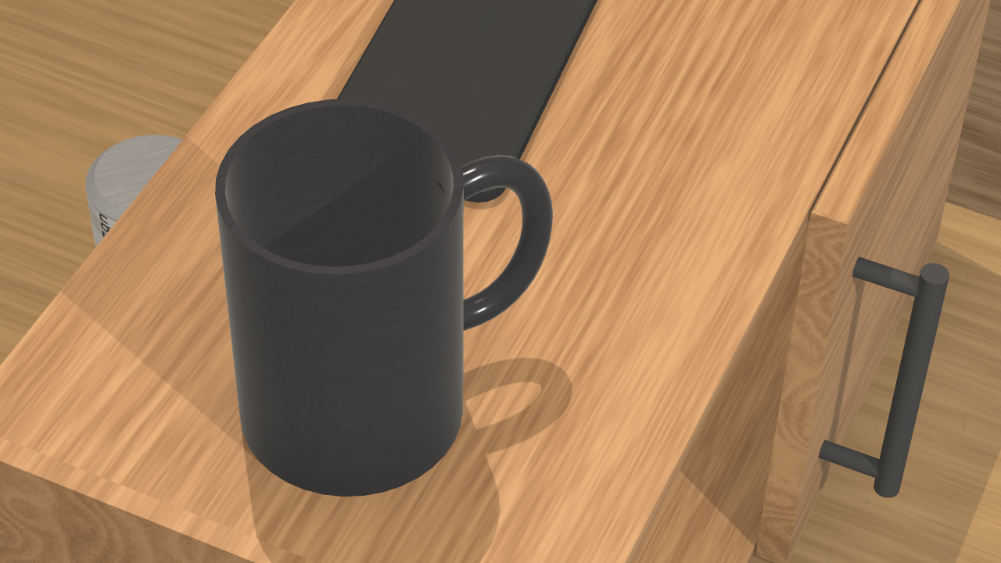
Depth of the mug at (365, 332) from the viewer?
67.7 centimeters
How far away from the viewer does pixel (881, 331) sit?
102.1 centimeters
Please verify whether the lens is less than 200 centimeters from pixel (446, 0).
yes
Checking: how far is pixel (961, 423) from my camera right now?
103.5 centimeters
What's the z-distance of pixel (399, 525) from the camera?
72.6 centimeters
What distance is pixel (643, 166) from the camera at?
83.9 centimeters
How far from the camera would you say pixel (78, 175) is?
113.5 centimeters
